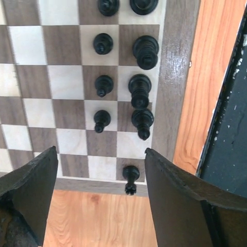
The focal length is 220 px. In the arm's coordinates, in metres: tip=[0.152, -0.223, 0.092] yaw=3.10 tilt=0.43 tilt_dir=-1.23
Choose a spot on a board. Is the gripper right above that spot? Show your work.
Board: at (9, 77)
Where the gripper would land: (112, 114)
Error right in the picture ≈ -0.092 m
Error up in the picture ≈ 0.028 m
Picture right, in the arm's axes = (cos(yaw), sin(yaw)) = (cos(3.10), sin(3.10)) = (-0.999, 0.042)
Picture up, in the arm's axes = (-sin(yaw), cos(yaw)) = (-0.042, -0.999)
Move = error right × picture right + error up × picture up = -0.092 × (-0.999, 0.042) + 0.028 × (-0.042, -0.999) = (0.091, -0.032) m
New position = tip + move = (0.152, -0.223) + (0.091, -0.032) = (0.243, -0.255) m
Length of the move = √(0.091² + (-0.032)²) = 0.096 m
Lined up (within 0.02 m)? 0.096 ≥ 0.02, so no
